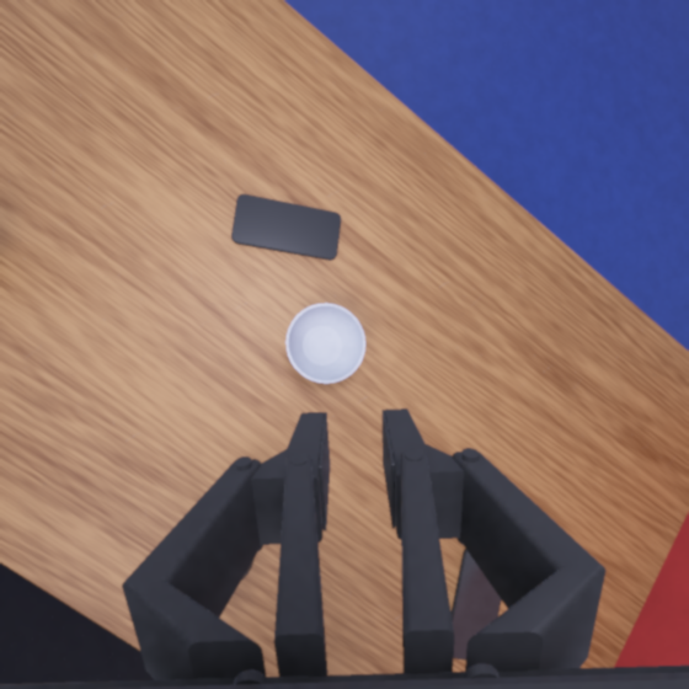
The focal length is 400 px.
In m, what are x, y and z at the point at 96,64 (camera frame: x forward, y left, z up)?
(0.573, 0.353, 0.398)

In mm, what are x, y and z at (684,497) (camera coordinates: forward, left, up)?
(703, -594, -268)

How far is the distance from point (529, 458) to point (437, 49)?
1.69m

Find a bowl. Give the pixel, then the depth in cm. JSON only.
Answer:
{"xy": [325, 343], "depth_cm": 59.7}

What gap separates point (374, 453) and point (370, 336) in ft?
0.58

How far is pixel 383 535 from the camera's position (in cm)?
59.2

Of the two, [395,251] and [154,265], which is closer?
[154,265]

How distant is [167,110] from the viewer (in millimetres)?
587

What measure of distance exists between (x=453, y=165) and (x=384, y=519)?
1.893 feet

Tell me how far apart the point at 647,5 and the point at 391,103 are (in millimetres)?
2162

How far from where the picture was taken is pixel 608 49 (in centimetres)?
180.5

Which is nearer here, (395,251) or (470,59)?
(395,251)

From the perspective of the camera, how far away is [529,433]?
0.66m

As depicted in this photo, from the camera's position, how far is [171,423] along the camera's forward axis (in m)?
0.55

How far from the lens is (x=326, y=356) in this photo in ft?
1.96

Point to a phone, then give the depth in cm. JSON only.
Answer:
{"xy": [286, 228], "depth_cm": 59.7}

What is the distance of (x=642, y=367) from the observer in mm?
711

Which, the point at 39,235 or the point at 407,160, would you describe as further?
the point at 407,160

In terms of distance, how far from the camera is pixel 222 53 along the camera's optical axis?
61.1 centimetres
